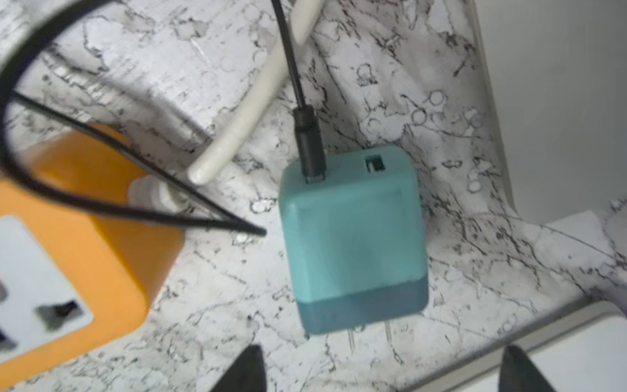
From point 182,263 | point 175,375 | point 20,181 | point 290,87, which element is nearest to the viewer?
point 20,181

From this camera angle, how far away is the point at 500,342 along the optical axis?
184 mm

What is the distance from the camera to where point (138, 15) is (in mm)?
129

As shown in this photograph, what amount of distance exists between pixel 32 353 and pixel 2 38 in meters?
0.080

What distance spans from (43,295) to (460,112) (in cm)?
12.7

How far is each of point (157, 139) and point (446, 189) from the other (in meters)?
0.097

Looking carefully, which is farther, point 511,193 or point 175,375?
point 175,375

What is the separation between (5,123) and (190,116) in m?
0.049

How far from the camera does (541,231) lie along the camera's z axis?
0.159 m

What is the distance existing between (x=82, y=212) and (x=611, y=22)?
0.157 metres

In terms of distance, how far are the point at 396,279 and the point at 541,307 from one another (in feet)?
0.289

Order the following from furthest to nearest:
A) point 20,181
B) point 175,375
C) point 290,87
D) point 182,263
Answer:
point 175,375
point 182,263
point 290,87
point 20,181

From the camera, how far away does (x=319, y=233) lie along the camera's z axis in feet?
0.409

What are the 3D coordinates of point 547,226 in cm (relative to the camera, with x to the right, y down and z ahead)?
(9.1, 1.1, 15.7)

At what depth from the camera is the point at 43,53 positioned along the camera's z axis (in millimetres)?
133

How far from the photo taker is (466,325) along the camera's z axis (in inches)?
7.03

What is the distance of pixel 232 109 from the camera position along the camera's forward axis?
0.140 m

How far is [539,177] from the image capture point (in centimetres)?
13.6

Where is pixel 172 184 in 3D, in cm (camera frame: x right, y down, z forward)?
(-4.2, -0.5, 14.3)

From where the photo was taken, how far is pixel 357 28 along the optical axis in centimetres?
12.8

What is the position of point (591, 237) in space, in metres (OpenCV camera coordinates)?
(0.112, 0.016, 0.160)

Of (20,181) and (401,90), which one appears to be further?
(401,90)
